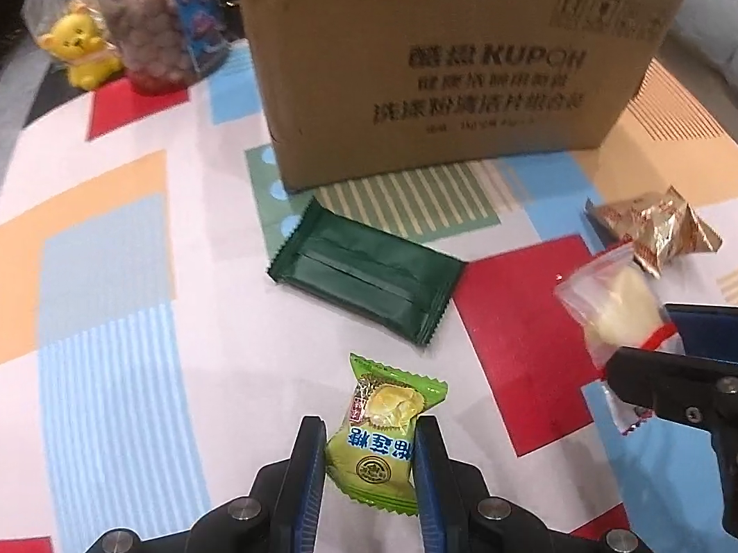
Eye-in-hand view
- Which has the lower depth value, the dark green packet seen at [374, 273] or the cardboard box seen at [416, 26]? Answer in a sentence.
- Measured from the camera, the closer of the dark green packet seen at [374, 273] and the cardboard box seen at [416, 26] is the cardboard box.
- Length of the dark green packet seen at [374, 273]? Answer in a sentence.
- In real life, the dark green packet seen at [374, 273] is about 0.089 m long.
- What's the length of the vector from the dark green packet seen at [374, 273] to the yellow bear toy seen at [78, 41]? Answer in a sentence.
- The dark green packet seen at [374, 273] and the yellow bear toy seen at [78, 41] are 0.359 m apart.
